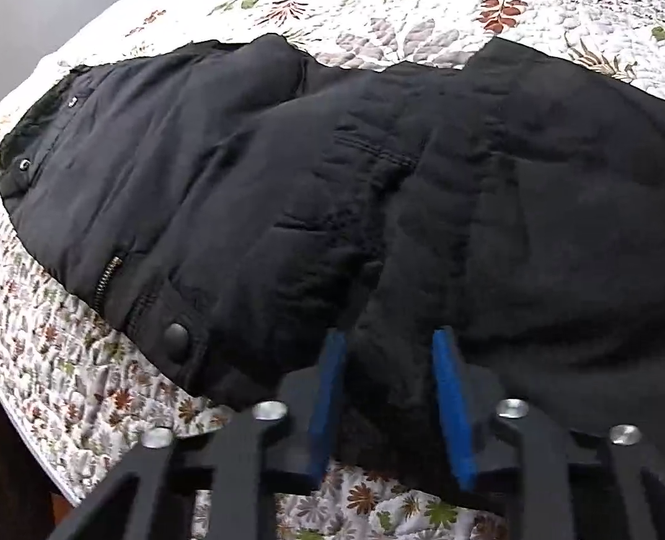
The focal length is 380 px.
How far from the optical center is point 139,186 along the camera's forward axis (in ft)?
0.71

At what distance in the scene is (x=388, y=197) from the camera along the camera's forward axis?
142mm

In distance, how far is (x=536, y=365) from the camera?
10.0 centimetres

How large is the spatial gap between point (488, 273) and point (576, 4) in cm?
44.0

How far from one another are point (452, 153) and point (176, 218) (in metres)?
0.15

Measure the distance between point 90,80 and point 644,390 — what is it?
501 millimetres

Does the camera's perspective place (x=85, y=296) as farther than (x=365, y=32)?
No

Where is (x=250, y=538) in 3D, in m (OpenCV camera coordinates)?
(-0.014, 0.041, 0.046)

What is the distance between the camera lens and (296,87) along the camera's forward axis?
0.25 metres

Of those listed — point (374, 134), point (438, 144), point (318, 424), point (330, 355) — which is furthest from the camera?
point (374, 134)

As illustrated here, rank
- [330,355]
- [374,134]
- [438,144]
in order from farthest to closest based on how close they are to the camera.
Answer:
1. [374,134]
2. [438,144]
3. [330,355]

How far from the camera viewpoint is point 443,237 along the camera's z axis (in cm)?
12.1

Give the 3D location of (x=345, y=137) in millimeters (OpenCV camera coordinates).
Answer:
(5, -60, 166)

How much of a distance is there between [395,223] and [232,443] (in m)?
0.09

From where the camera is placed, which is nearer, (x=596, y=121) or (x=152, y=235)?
(x=596, y=121)

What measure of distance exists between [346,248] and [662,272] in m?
0.11

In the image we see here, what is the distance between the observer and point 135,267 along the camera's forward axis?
19.4 centimetres

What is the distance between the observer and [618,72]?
0.22 meters

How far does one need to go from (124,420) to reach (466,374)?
204 mm

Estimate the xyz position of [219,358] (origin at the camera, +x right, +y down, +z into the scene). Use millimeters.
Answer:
(-51, 39, 161)

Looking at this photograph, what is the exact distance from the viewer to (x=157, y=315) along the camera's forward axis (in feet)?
0.58

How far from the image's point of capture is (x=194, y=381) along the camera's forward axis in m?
0.16

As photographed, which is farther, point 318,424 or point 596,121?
point 596,121
